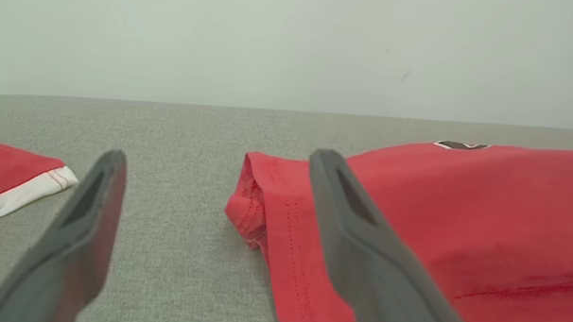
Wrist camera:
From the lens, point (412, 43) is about 66.9 centimeters away.
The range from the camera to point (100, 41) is 60.7 centimeters.
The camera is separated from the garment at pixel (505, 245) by 27.0 centimeters.
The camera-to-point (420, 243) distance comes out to 26.9 centimeters.
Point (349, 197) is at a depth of 9.9 centimeters.
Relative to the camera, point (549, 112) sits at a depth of 74.6 centimeters.
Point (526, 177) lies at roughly 29.5 centimeters from the camera.
